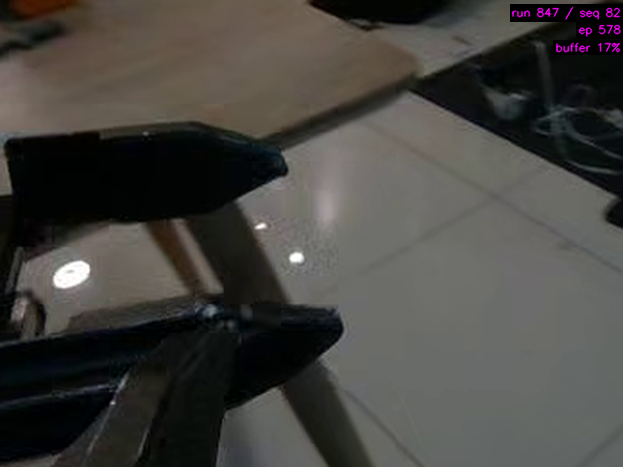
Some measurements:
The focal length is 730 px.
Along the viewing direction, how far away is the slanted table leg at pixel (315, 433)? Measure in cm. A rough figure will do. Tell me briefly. It's roughly 69 cm from the lens.
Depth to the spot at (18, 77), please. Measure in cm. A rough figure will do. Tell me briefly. Roughly 56 cm from the viewpoint.
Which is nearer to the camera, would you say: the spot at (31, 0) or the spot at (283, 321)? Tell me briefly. The spot at (283, 321), I think.
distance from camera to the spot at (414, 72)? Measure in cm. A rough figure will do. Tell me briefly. Its depth is about 49 cm.
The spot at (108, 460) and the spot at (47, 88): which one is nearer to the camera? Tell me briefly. The spot at (108, 460), it seems.
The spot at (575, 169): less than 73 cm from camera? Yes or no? no
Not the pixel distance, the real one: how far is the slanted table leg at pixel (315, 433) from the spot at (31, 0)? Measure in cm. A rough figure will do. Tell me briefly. I'd say 46 cm.
